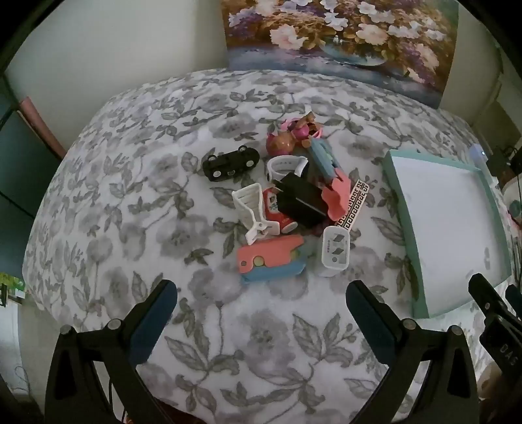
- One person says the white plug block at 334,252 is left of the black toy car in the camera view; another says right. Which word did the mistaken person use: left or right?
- Left
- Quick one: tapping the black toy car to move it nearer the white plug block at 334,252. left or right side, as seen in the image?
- Left
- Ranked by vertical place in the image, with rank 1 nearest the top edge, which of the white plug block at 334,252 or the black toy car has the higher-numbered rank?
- The white plug block
